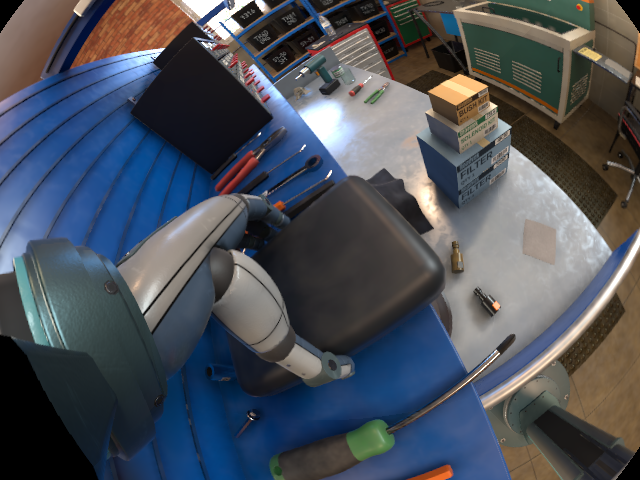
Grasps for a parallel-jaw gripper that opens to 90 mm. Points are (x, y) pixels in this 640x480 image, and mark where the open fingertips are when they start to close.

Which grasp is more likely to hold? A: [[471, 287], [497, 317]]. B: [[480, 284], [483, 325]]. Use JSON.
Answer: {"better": "A", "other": "slips"}

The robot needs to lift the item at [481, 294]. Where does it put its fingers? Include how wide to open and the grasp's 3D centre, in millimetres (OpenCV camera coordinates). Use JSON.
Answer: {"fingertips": [[477, 309], [493, 293]], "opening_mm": 49, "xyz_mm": [344, 128, 380]}

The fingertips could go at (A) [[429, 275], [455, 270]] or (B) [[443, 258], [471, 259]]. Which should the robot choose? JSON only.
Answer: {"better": "B", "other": "finger_hits_object"}

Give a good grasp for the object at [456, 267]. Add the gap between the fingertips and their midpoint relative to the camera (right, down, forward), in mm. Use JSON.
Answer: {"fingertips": [[446, 259], [467, 256]], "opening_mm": 51, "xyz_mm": [307, 41, 453]}

